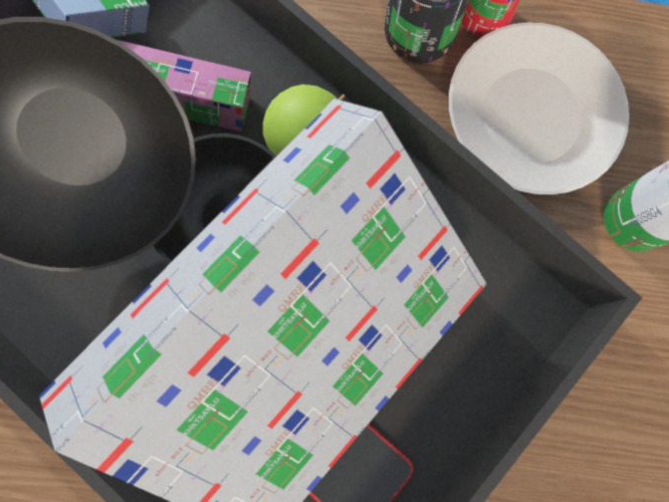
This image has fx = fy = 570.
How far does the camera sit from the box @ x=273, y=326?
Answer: 384 mm
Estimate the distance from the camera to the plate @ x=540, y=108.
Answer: 570 mm
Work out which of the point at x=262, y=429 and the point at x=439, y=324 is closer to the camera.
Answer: The point at x=262, y=429
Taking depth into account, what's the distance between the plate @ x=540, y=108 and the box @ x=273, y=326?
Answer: 370 mm
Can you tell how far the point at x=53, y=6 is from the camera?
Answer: 496 mm
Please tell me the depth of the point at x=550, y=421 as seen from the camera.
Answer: 515 mm
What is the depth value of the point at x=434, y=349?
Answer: 525 mm
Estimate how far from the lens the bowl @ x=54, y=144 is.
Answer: 480 mm
